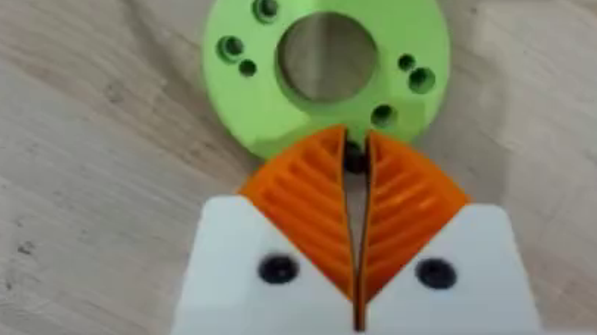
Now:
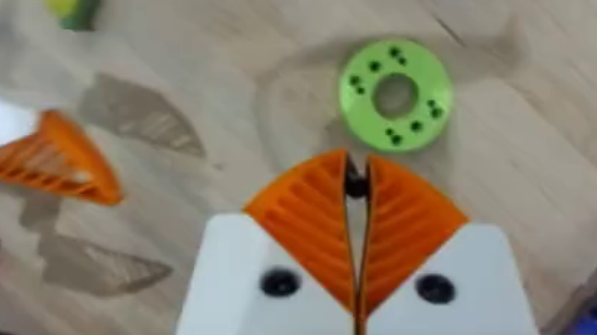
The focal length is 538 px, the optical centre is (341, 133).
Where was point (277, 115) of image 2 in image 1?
[108, 141]
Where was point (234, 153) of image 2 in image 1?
[48, 224]
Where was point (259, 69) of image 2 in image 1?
[47, 57]
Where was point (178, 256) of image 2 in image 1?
out of view
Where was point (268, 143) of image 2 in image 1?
[106, 195]
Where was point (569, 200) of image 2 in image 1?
out of view
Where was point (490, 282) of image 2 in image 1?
on the gripper
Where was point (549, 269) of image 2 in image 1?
out of view
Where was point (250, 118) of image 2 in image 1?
[58, 155]
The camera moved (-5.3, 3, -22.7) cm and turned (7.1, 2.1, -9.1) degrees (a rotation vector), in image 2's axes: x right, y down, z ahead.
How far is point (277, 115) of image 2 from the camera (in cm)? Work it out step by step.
Match in image 1: (108, 141)
Lens distortion: small
Corrected for the turn = (108, 141) rotated by (-7.1, -2.1, 9.1) degrees = (79, 169)
Disparity in x = 79 - 277 = -198 px
Pixels from centre = 79 - 341 = -262 px
Depth = (focal length * move right - pixels from centre * move ahead) / disparity = (538 * (-5.3) - (-262) * (-22.7)) / (-198) = (-2851.4 - 5947.4) / (-198) = -8798.8 / (-198) = 44.4 cm
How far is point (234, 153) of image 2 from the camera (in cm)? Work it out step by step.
Match in image 1: (48, 224)
Lens distortion: small
Corrected for the turn = (48, 224) rotated by (-7.1, -2.1, 9.1) degrees = (-2, 245)
Disparity in x = -2 - 234 = -236 px
Pixels from centre = -2 - 341 = -343 px
Depth = (focal length * move right - pixels from centre * move ahead) / disparity = (538 * (-5.3) - (-343) * (-22.7)) / (-236) = (-2851.4 - 7786.1) / (-236) = -10637.5 / (-236) = 45.1 cm
